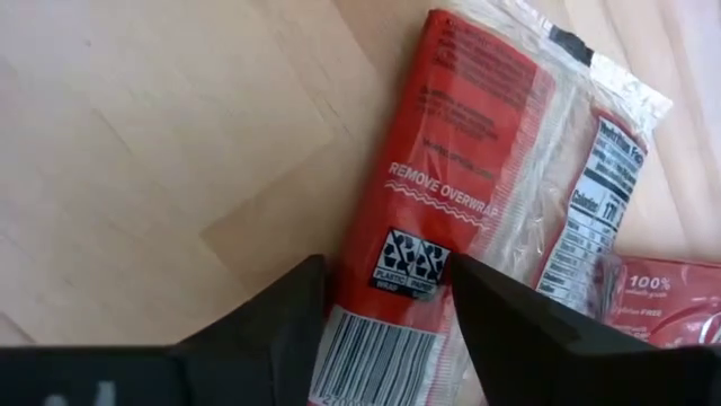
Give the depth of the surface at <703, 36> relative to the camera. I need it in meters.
Roughly 0.152 meters from the viewpoint.
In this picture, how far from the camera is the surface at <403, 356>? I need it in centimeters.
Somewhere near 10.9 centimeters.
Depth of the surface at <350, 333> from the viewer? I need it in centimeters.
It's 10.0 centimeters away.
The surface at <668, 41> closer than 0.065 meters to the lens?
no
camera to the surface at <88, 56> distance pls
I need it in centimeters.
That's 8.5 centimeters.
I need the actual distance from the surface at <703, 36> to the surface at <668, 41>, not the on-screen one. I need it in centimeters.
2.1 centimeters or so.
